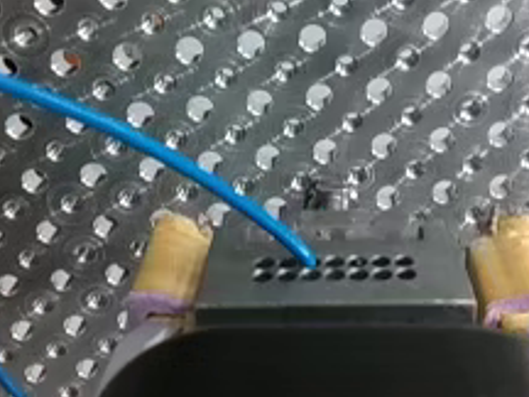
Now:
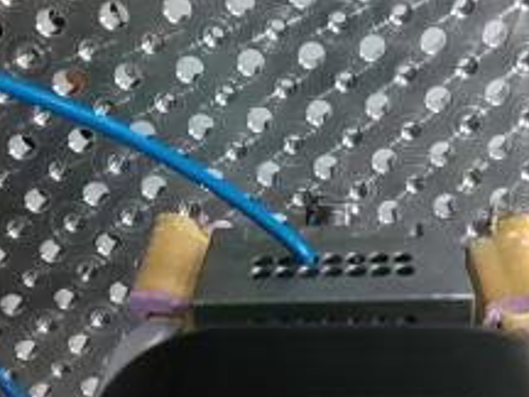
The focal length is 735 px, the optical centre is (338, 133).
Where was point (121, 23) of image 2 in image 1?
[120, 2]
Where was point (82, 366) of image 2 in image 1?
[77, 347]
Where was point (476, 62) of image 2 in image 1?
[478, 48]
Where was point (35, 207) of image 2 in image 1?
[32, 187]
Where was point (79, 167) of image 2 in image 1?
[77, 148]
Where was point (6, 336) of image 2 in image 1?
[1, 317]
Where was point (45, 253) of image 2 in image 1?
[41, 234]
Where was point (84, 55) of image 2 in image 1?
[83, 34]
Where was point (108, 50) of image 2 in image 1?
[107, 29]
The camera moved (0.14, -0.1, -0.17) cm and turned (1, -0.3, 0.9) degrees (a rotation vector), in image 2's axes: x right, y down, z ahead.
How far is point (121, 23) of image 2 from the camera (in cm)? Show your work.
In image 1: (120, 2)
Lens distortion: small
Corrected for the turn = (120, 2) rotated by (-1, 0.3, -0.9) degrees = (123, 19)
Parallax in y = 19 - 23 = -4 px, too small to triangulate
Depth by eye ~ 23.3 cm
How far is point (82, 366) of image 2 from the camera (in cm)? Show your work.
In image 1: (77, 347)
Lens distortion: small
Corrected for the turn = (77, 347) rotated by (-1, 0.3, -0.9) degrees = (83, 365)
Parallax in x = 83 - 82 = 1 px, too small to triangulate
Depth by eye ~ 27.8 cm
